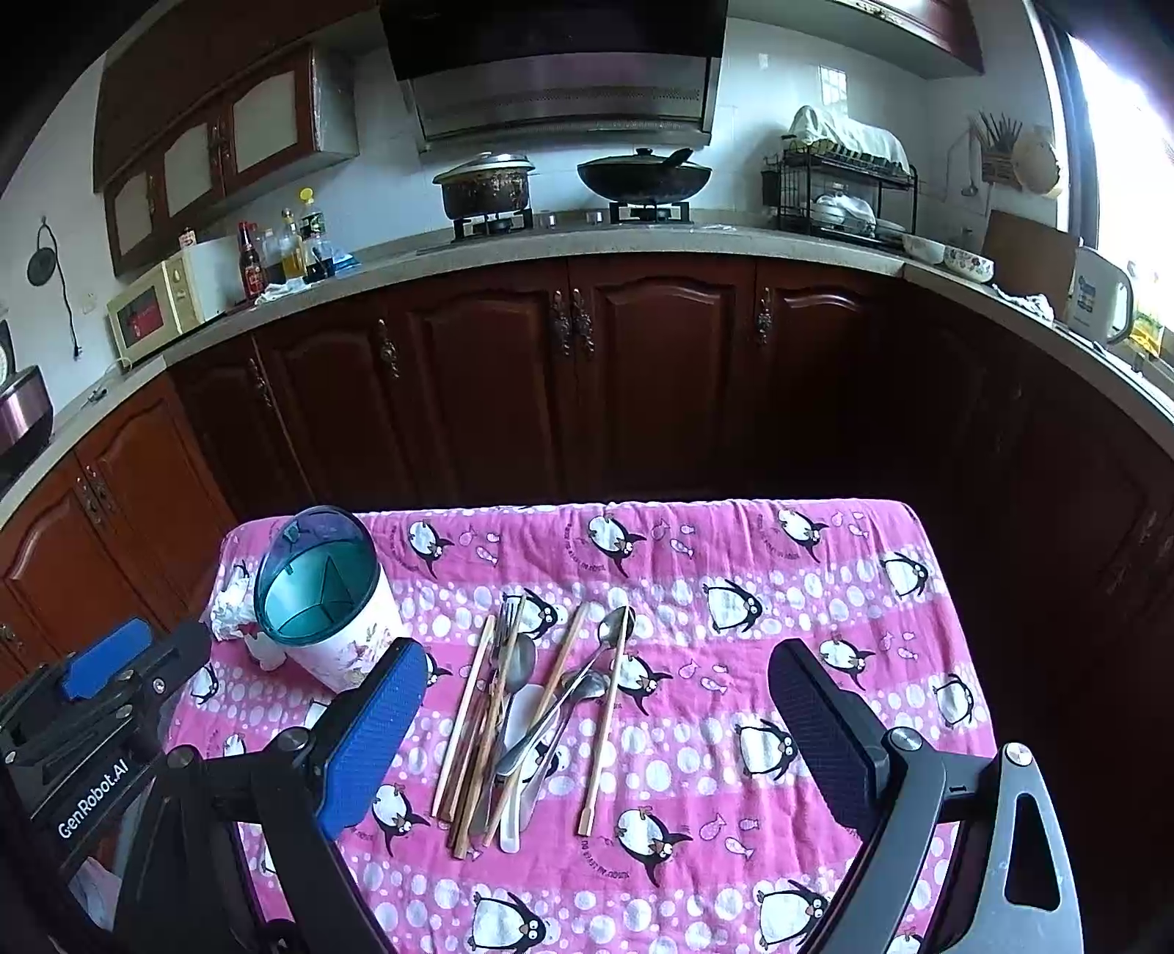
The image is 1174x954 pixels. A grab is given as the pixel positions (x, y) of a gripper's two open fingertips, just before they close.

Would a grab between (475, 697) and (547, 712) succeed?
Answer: No

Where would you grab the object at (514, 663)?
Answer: [[473, 698], [515, 705]]

